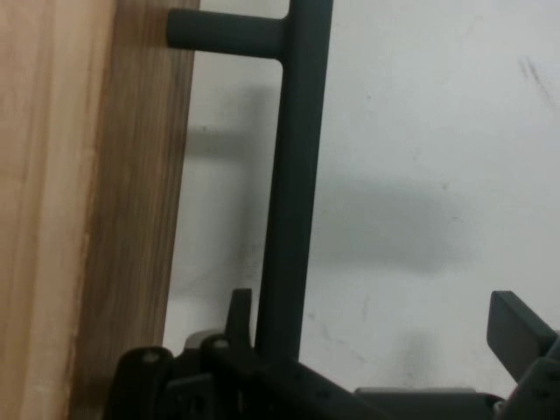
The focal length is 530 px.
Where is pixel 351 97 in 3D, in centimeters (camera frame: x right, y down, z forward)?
(3.4, -5.4, 25.6)

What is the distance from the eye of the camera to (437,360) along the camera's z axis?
0.248 m

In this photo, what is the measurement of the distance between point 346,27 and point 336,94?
1.32 inches

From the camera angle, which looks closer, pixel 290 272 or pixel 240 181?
pixel 290 272

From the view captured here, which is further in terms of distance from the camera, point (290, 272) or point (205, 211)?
point (205, 211)

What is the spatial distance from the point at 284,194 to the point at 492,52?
0.166m

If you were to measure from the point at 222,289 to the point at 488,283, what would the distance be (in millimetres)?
125

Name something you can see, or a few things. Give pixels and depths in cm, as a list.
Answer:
- short round post (222,31): 15.7 cm

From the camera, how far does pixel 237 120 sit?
0.838 feet

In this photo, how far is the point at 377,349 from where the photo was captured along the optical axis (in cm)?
24.9

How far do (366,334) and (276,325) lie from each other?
11.3 cm

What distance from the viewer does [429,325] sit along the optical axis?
0.249 metres

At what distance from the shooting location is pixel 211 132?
0.836 ft

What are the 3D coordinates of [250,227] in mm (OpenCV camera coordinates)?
(-14, 9, 252)

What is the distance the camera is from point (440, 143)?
0.838ft

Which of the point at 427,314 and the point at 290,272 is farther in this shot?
the point at 427,314

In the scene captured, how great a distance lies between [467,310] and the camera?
0.250 m

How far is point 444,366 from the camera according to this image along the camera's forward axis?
0.814 ft
